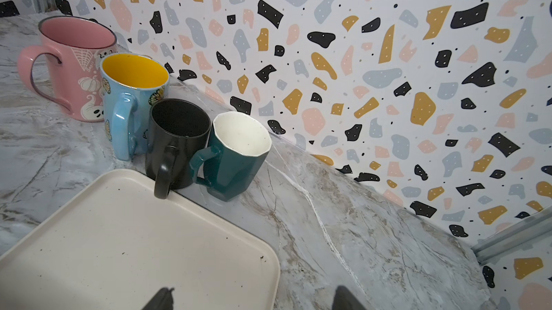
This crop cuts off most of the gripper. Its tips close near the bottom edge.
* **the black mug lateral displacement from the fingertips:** 10.7 centimeters left
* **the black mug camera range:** 35.1 centimeters
